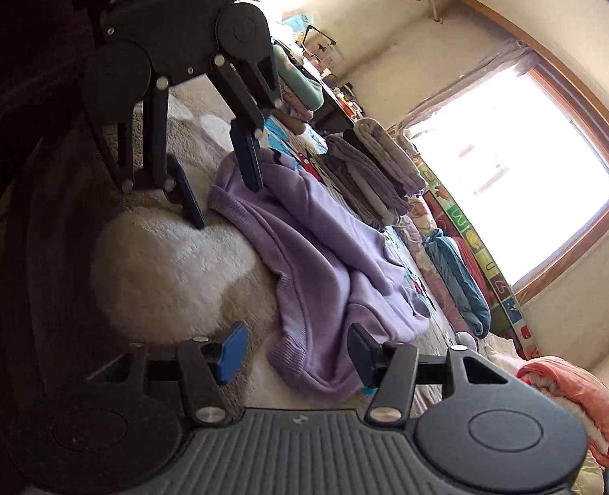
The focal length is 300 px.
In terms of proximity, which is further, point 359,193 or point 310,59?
point 310,59

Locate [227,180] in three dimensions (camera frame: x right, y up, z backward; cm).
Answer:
(-6.5, 5.7, -24.0)

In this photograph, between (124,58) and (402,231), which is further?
(402,231)

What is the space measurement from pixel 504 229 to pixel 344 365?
201.2 centimetres

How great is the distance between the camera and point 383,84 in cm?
212.9

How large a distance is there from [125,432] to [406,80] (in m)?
2.575

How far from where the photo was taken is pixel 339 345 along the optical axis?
22.3cm

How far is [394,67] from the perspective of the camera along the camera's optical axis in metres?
2.095

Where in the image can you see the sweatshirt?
[322,249]

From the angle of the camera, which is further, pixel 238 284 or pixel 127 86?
pixel 238 284

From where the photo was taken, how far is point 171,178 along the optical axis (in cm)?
15.5

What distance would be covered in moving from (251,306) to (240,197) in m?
0.101

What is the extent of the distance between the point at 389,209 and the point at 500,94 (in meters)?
1.961

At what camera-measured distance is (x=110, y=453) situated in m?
0.034

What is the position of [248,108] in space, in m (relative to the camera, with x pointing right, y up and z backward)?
(-0.034, 0.085, -0.165)

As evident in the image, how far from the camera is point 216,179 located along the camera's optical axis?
242 millimetres

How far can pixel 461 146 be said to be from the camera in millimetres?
1836

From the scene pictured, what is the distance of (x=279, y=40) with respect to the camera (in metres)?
1.417
